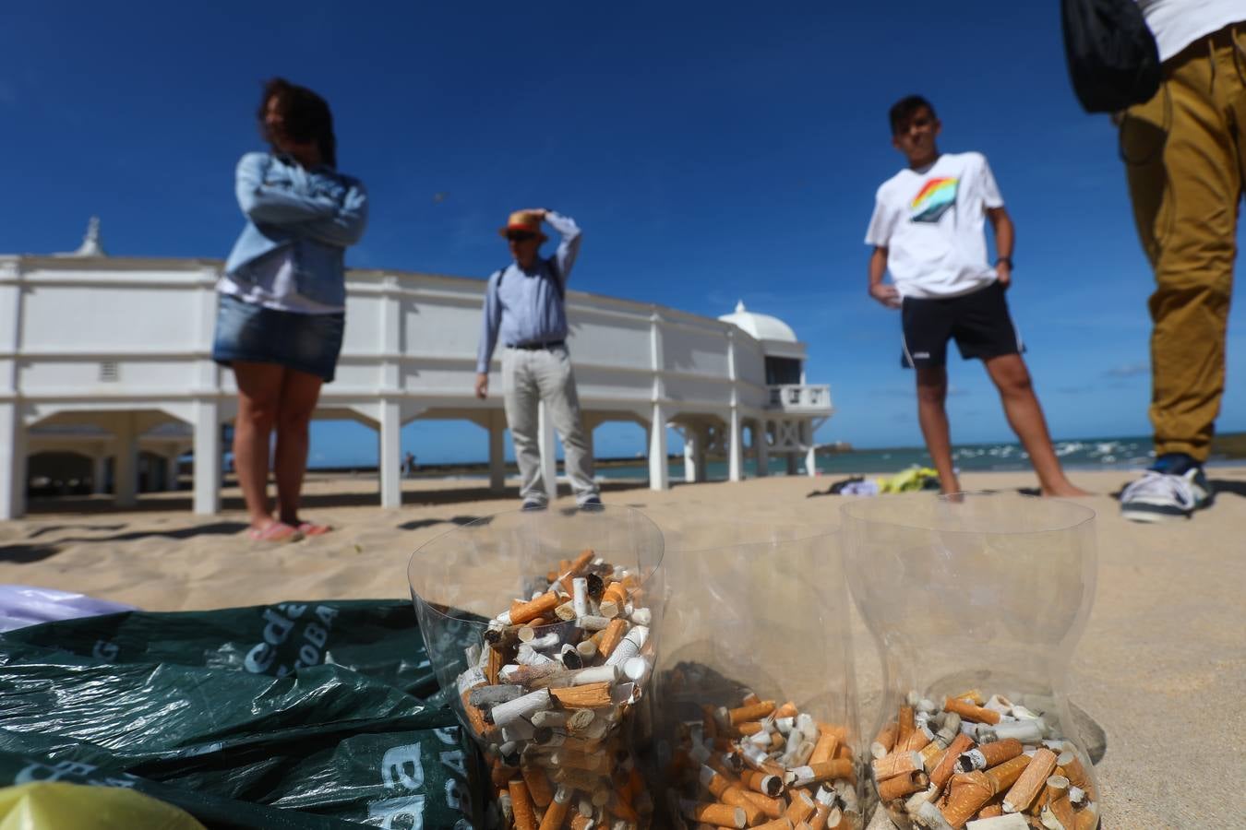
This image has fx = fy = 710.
**Question:** Which of point <288, 105> and point <943, 583> is at the greater distance from the camera?
**Answer:** Point <288, 105>

**Question:** how far away is the woman in denim jacket at <287, 295> from the camera in this shot
**Answer:** ~2.79 m

**Question:** Which one is closer to the lens, point <1183, 83> or the boy in white t-shirt at <952, 287>, in this image?
**Answer:** Point <1183, 83>

**Question:** Camera distance of point <284, 187>?
**Answer:** ~2.77 m

**Question:** how far apart the woman in denim jacket at <287, 295> and the boy in white t-shirt at <952, 287>
**Answer:** ~2.65 m

